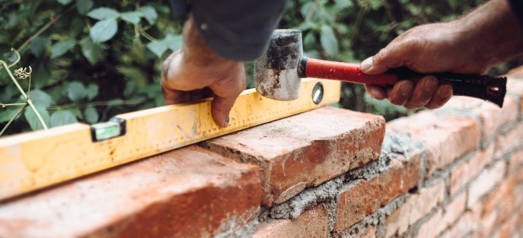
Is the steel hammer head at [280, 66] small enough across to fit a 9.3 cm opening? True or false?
true
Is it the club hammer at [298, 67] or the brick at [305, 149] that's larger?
Probably the club hammer.
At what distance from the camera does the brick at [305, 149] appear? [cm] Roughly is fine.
Looks like 58 cm.
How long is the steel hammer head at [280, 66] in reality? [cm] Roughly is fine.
Maybe 8 cm.
